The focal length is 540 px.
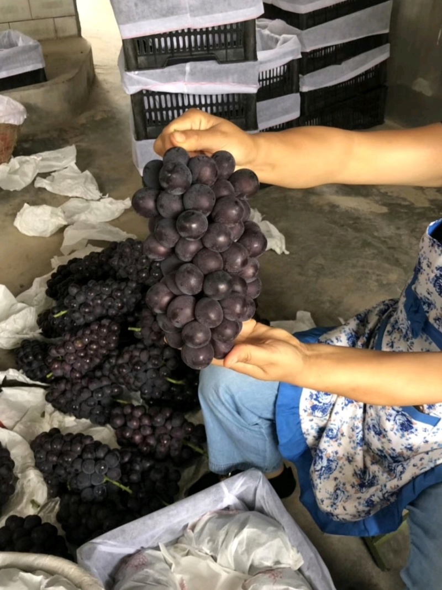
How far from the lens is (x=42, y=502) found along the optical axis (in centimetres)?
156

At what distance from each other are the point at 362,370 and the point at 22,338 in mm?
1434

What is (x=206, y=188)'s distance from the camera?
0.85 meters

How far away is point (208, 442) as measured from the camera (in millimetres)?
1447

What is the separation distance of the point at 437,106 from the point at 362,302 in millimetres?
1643

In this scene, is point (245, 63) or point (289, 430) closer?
point (289, 430)

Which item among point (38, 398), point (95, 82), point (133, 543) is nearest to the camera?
point (133, 543)

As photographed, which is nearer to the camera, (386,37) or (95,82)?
(386,37)

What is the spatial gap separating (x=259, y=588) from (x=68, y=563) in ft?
1.41

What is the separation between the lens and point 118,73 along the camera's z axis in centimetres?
457

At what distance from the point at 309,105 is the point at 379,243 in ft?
3.32

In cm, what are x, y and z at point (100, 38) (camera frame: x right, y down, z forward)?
(-117, -250, 529)

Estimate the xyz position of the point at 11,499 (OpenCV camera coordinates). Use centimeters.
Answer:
(-61, 59, 158)

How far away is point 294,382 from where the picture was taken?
1024 millimetres

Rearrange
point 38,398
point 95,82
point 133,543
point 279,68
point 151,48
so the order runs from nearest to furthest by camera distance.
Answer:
point 133,543 → point 38,398 → point 151,48 → point 279,68 → point 95,82

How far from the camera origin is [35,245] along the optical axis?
2.61 m

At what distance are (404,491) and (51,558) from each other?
2.36 ft

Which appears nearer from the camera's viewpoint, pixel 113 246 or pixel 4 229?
pixel 113 246

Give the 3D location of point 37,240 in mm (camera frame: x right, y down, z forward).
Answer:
(-900, -265, 2648)

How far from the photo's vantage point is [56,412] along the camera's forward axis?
70.7 inches

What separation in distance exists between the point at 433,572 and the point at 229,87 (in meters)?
2.14

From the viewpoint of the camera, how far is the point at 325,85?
121 inches

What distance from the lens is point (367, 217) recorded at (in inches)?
110
